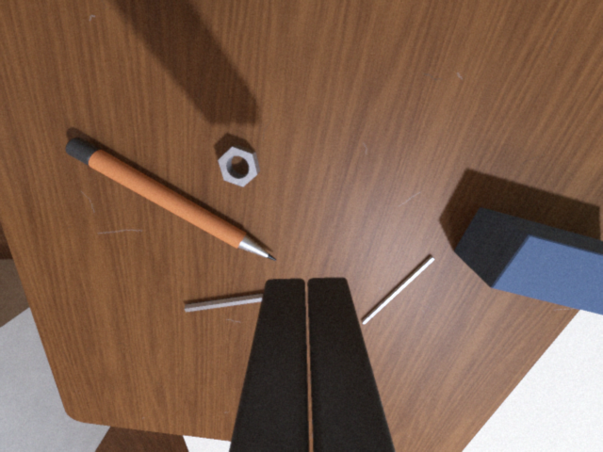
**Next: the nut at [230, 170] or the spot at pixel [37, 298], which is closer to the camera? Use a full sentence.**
From the camera's viewpoint, the closer of the nut at [230, 170] and the spot at pixel [37, 298] is the nut at [230, 170].

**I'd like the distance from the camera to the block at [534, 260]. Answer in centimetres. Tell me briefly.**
The block at [534, 260] is at a depth of 12.6 cm.

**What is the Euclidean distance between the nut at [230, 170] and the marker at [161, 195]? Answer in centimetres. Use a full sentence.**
Taking depth into account, the nut at [230, 170] and the marker at [161, 195] are 4.3 cm apart.

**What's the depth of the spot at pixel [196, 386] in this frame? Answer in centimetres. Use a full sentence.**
The range from the camera to the spot at pixel [196, 386] is 23.5 cm.

